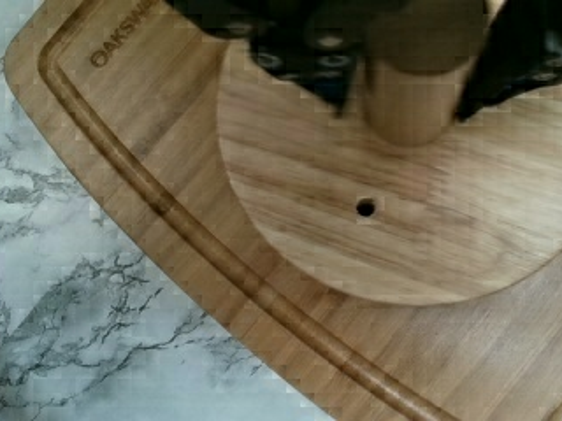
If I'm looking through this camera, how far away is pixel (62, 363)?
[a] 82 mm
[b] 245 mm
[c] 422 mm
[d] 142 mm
[b]
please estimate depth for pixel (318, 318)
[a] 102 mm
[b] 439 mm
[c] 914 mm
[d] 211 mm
[d]
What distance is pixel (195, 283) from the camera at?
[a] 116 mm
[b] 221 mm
[b]
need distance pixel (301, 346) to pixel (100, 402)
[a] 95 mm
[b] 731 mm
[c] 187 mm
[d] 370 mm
[a]
